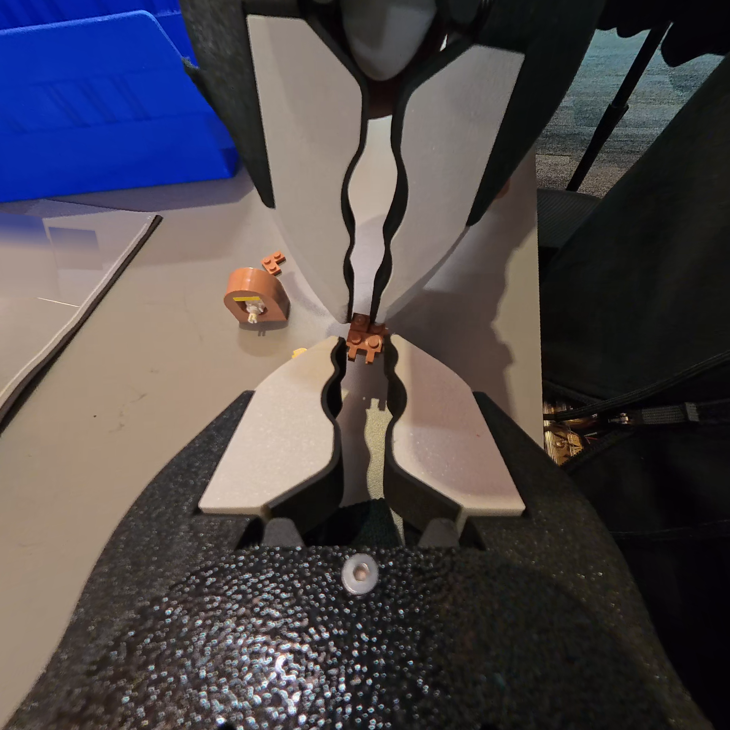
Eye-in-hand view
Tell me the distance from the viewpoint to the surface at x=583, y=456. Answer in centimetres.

17.6 centimetres.

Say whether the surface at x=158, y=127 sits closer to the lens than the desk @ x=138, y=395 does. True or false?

False.

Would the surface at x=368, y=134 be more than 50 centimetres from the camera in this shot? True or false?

False.

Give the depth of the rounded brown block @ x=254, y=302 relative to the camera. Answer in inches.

7.2 inches.

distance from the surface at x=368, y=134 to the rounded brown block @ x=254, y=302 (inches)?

8.1 inches.

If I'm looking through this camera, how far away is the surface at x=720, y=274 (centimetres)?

14.3 centimetres.

